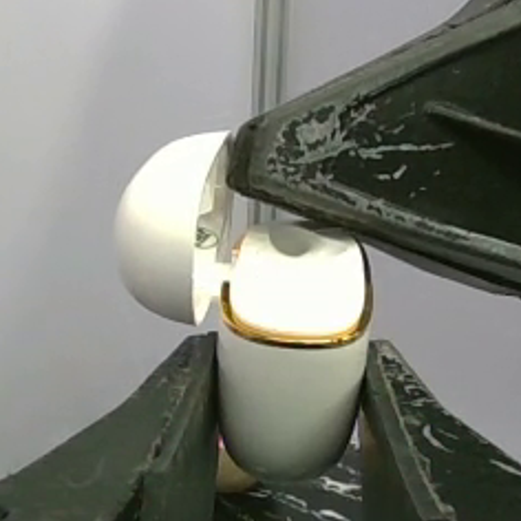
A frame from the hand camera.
- the rounded white hinged lid at pixel column 173, row 210 size along longest axis: 0.028 metres
- depth of the rounded white hinged lid at pixel column 173, row 210: 0.121 metres
